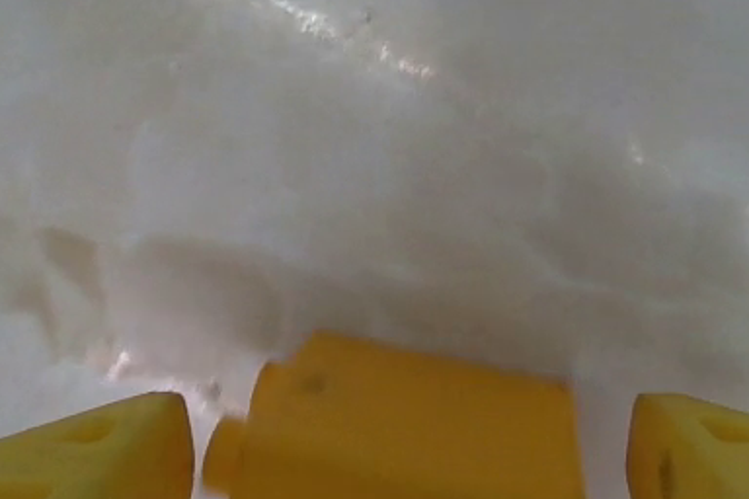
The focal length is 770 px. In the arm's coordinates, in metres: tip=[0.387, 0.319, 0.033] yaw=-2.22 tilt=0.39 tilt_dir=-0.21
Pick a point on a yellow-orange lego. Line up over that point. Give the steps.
Yellow-orange lego: at (387, 474)
Where the gripper would land: (411, 432)
Gap right in the image ≈ -0.001 m
Gap up in the image ≈ 0.001 m
Image right, in the arm's axes = (cos(yaw), sin(yaw)) = (cos(-2.22), sin(-2.22)) = (-0.605, -0.797)
Image up, in the arm's axes = (-sin(yaw), cos(yaw)) = (0.797, -0.605)
Move = gap right × image right + gap up × image up = -0.001 × (-0.605, -0.797) + 0.001 × (0.797, -0.605) = (0.001, 0.000) m
New position = tip + move = (0.387, 0.319) + (0.001, 0.000) = (0.388, 0.319) m
Distance to move = √(0.001² + 0.000²) = 0.001 m
Already lined up (within 0.02 m)? 0.001 < 0.02, so yes
